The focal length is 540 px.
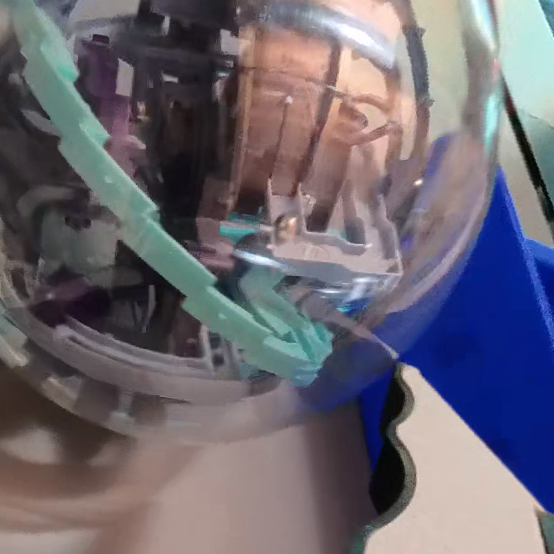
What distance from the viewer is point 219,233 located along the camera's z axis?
11.0cm

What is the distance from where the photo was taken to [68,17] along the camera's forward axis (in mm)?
109

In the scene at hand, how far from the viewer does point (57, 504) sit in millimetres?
168

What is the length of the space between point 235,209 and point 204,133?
1.5 cm

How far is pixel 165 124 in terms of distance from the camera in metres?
0.109

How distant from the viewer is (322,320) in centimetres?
12.1

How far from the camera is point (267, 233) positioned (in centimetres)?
11.3

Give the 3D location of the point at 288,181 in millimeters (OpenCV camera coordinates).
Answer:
(0, -18, 115)

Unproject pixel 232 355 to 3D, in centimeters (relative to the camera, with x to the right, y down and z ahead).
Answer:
(-1.1, 1.7, 11.8)

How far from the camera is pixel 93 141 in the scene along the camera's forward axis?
102mm

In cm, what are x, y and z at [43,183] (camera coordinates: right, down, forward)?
(-4.9, -1.9, 11.1)

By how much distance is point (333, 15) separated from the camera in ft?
0.390

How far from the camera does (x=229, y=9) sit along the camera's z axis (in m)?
0.113
